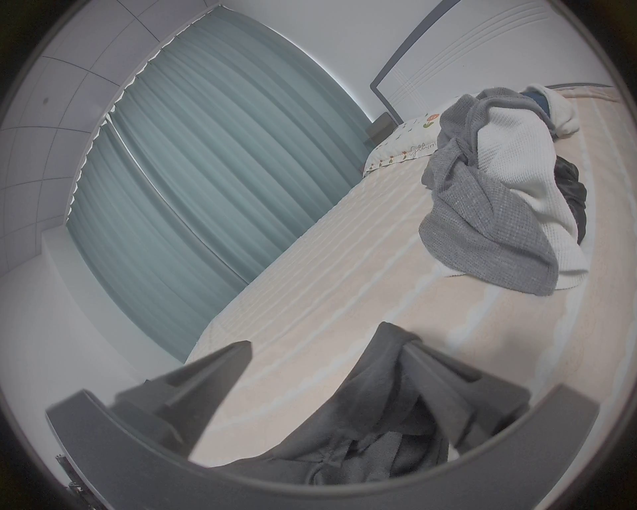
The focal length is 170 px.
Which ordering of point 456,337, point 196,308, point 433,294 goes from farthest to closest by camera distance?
point 196,308 → point 433,294 → point 456,337

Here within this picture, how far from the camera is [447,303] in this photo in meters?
0.146

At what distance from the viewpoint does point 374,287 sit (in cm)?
25.0

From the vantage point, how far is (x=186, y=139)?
100.9 centimetres

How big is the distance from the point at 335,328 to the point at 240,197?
130.1cm

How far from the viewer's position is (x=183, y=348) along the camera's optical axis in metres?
1.599

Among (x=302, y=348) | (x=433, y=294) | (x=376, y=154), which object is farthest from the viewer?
(x=376, y=154)

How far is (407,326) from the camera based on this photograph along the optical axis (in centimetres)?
16.3

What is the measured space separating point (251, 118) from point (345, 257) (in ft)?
4.497

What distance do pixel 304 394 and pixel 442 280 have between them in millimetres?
216

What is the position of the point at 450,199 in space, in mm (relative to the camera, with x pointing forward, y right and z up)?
(152, 142, 60)

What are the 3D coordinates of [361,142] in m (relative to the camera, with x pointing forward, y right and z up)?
(1.241, 0.359, 0.929)

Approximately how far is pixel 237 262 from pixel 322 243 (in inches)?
41.58

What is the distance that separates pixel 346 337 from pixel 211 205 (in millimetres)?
1433

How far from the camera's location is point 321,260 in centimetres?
49.1

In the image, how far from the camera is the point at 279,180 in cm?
123.6

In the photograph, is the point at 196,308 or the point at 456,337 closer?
the point at 456,337

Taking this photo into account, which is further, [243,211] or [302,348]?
[243,211]

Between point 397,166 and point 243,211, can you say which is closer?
point 397,166

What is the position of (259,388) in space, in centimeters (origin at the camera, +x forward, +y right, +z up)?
(23.9, -10.0, -22.5)

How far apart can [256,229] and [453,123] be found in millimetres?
1349

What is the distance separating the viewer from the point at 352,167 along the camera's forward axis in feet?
4.224

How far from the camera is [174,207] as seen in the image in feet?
3.806
